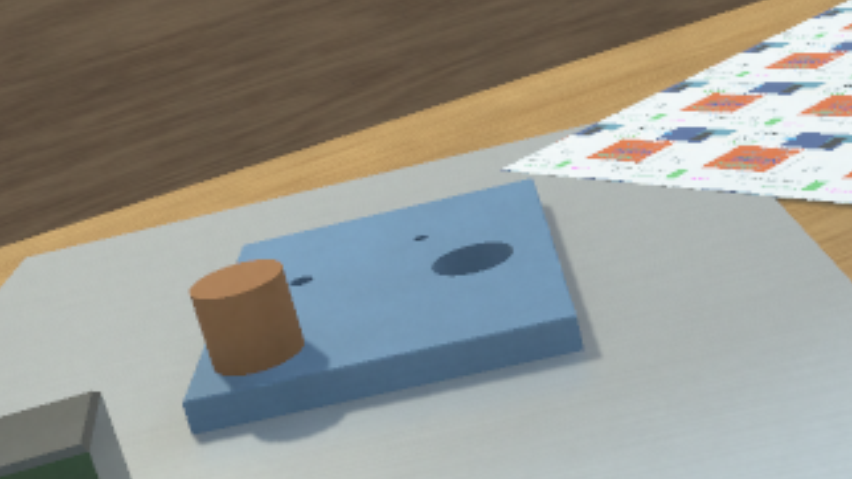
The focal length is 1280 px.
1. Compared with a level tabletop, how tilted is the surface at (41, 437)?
0°
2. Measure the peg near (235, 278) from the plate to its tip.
2cm
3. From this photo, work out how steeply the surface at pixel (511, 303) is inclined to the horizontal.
0°
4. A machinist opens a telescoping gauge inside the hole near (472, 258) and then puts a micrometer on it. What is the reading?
2cm
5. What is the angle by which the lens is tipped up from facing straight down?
72°
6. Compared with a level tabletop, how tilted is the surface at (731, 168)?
0°
